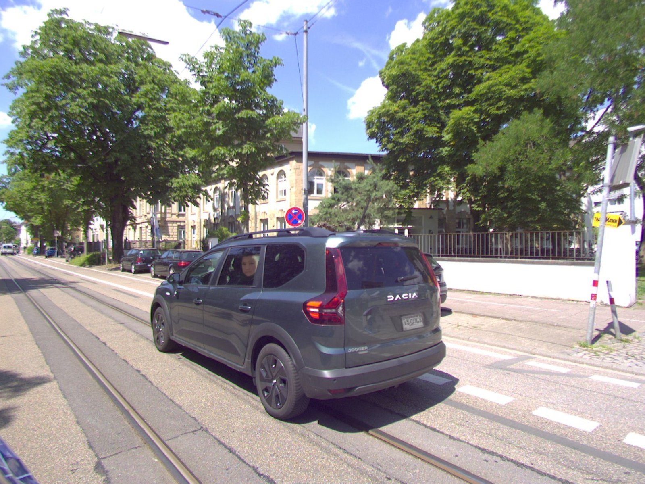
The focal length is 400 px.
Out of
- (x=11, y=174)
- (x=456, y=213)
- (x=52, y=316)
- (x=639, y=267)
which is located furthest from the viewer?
(x=11, y=174)

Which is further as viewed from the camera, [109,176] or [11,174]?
[11,174]

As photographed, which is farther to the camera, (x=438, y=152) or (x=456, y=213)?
(x=456, y=213)

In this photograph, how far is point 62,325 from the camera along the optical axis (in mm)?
7518

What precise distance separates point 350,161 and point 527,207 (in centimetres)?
1430

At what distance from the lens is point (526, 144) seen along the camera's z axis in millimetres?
17033

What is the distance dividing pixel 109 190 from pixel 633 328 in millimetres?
28078

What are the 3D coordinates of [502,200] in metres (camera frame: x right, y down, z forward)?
(8.85, -2.01, 20.12)

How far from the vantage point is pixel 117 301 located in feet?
36.2

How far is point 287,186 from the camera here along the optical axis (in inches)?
1168

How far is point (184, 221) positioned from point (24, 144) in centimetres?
2442

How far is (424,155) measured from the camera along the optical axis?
79.0 feet

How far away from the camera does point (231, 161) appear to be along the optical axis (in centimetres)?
1506

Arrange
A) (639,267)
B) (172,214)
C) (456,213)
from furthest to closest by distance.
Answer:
(172,214)
(456,213)
(639,267)

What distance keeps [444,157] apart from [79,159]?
24651 mm

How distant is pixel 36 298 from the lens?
466 inches

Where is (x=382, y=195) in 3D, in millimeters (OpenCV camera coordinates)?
(3277, -2479, 22100)

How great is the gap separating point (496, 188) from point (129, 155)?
2351 centimetres

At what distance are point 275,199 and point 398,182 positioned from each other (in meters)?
11.1

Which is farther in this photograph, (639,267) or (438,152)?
(438,152)

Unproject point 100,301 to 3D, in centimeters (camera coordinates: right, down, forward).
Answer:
(-613, 160, 1093)

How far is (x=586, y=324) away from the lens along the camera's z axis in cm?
761

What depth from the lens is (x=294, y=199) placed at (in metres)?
28.9
